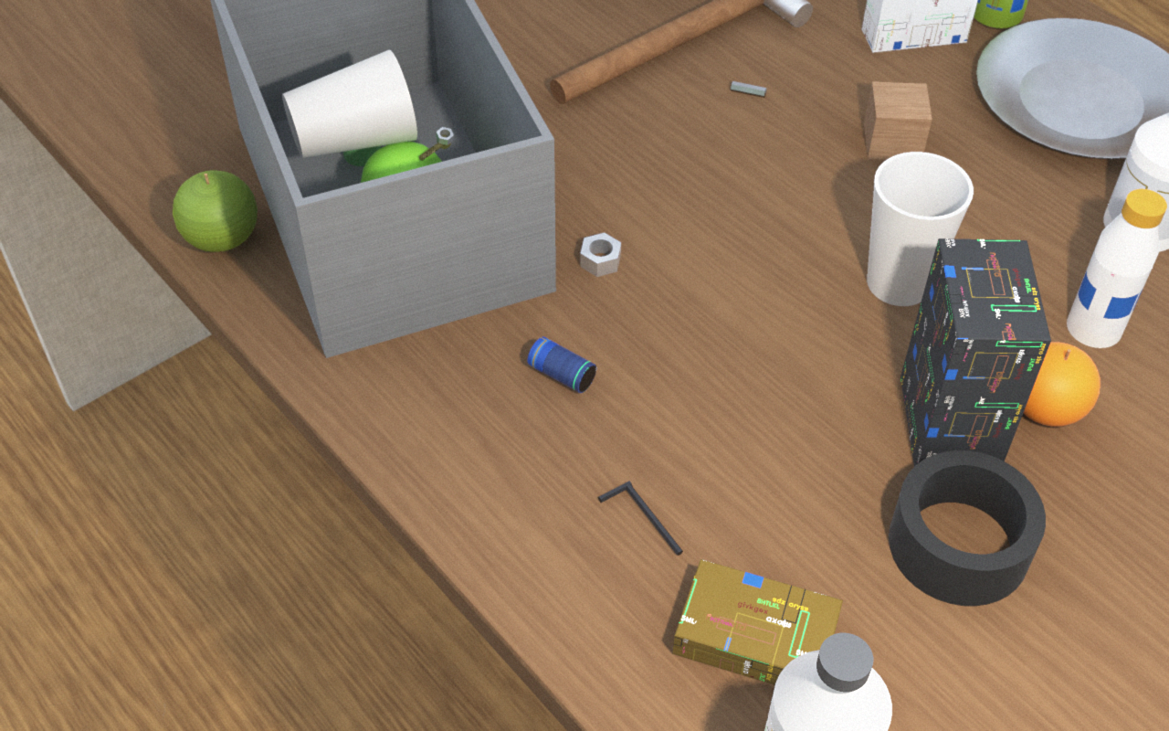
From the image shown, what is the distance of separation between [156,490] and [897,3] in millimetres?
1185

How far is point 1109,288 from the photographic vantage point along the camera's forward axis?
1148 millimetres

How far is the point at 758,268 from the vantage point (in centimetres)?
125.3

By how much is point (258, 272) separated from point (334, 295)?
14.0 centimetres

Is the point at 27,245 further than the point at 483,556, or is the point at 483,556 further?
the point at 27,245

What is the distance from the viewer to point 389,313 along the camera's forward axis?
1175 millimetres

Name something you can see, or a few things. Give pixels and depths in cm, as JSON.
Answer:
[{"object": "battery", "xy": [562, 365], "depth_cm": 115.2}, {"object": "bottle", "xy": [1118, 270], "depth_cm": 113.2}]

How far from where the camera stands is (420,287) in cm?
116.6

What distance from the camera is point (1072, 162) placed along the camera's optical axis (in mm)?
1341

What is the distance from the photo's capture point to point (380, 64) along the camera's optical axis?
3.919 feet

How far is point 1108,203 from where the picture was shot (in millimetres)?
1307

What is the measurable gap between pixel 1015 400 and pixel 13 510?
1.433m

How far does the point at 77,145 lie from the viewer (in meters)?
1.345

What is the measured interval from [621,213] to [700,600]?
413 mm

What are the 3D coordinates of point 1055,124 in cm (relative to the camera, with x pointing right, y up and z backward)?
(44.1, 22.5, -136.8)

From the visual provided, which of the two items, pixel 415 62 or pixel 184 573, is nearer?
pixel 415 62

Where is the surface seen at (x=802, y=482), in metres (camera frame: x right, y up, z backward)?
(0.166, -0.089, -1.110)

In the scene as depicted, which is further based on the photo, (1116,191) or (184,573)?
(184,573)
